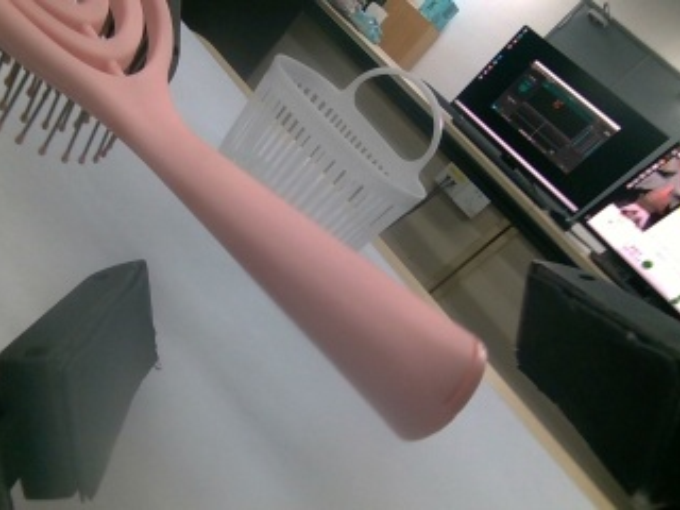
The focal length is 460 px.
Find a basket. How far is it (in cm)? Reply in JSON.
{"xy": [304, 141], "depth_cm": 27.5}
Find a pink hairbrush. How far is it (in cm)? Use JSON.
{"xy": [404, 353], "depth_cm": 9.6}
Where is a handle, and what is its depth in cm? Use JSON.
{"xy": [385, 71], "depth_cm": 33.8}
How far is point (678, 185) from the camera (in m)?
1.426
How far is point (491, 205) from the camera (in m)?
1.406
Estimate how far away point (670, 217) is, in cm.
143.8
